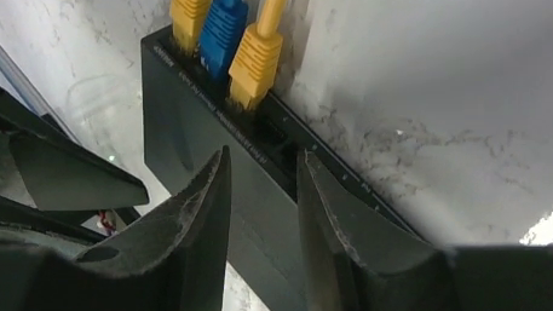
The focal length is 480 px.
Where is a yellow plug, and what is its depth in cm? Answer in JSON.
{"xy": [253, 68], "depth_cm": 14.6}
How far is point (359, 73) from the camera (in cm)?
13.8
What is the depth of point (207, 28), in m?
0.154
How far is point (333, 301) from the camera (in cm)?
6.8
